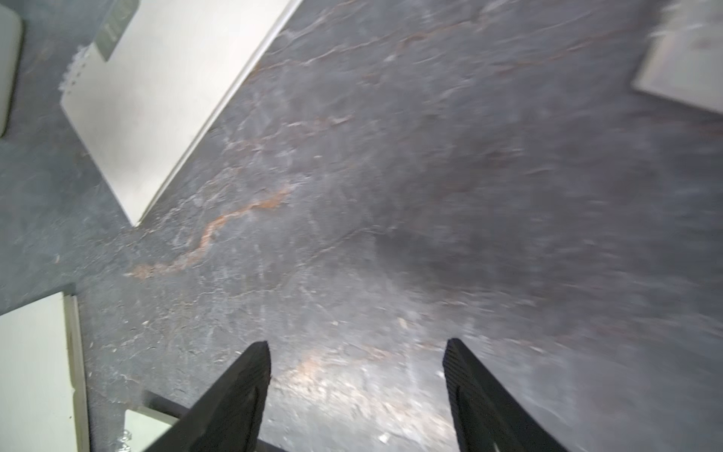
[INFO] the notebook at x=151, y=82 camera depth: 21.8 centimetres
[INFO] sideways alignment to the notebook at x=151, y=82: 17.8 centimetres to the left
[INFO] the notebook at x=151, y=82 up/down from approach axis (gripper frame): 8.9 centimetres up
